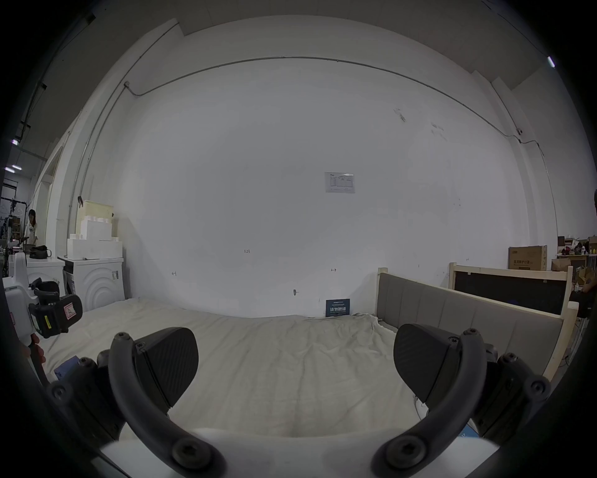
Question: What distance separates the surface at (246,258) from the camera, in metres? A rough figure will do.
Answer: 1.20 m

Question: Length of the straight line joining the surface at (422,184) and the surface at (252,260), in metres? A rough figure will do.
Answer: 1.53 m

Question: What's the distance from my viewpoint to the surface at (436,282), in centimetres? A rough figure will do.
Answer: 121 cm

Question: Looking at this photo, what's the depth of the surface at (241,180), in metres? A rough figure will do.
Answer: 1.23 m

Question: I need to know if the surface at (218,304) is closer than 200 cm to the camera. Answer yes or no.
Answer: yes

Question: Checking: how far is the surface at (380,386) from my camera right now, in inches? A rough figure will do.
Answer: 16 in

